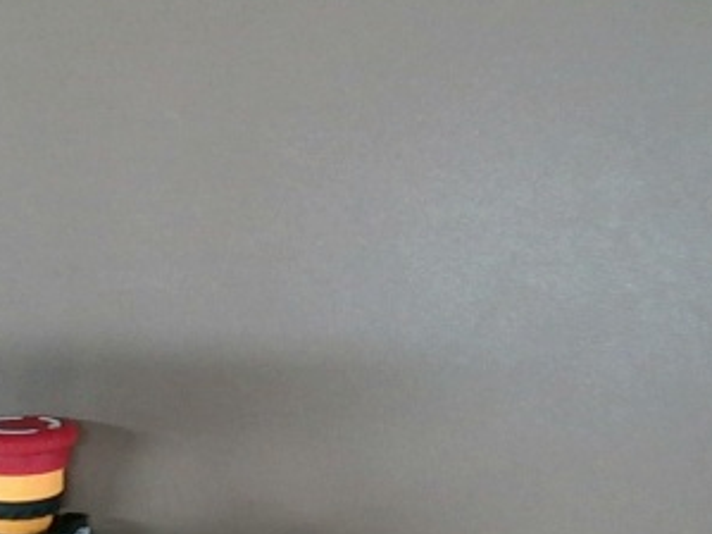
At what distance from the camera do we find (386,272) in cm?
32.9

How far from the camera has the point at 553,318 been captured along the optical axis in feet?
1.071

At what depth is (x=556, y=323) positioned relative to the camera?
0.326 m

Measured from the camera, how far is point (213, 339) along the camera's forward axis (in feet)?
1.081

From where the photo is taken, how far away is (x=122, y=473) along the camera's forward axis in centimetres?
32.8

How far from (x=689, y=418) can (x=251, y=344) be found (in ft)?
0.515

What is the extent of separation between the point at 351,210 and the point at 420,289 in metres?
0.037

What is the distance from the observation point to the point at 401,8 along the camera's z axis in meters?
0.333

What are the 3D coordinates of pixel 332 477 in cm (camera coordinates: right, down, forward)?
(-0.9, 7.6, 32.6)

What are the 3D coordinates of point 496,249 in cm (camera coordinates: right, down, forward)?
(4.9, -0.6, 32.8)

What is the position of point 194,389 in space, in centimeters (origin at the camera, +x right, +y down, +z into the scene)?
(-5.9, 4.4, 32.9)

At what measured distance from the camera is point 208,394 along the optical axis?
1.079 feet

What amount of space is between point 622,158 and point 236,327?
0.485 feet

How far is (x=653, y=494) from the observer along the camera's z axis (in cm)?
32.3

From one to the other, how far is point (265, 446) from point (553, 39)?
17.6cm

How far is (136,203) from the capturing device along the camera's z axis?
332 mm

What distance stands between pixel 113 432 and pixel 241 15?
0.512 feet

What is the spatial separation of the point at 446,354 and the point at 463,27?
0.375 ft
